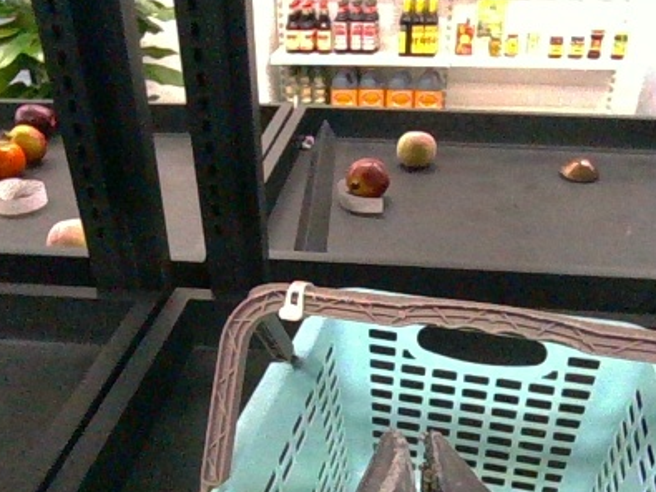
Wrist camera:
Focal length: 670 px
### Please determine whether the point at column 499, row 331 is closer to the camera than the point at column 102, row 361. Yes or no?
yes

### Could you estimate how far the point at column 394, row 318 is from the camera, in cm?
Roughly 34.5 centimeters from the viewpoint.

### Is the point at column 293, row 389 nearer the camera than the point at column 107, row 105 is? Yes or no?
yes

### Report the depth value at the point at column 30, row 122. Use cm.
It's roughly 163.0 centimeters from the lens.

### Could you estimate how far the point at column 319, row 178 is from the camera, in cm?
The camera is 130.9 centimeters from the point at column 319, row 178.

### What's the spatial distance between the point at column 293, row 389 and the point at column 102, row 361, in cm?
Just about 33.5 centimeters.

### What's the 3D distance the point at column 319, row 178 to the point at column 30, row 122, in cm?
I'd say 78.2 centimeters.

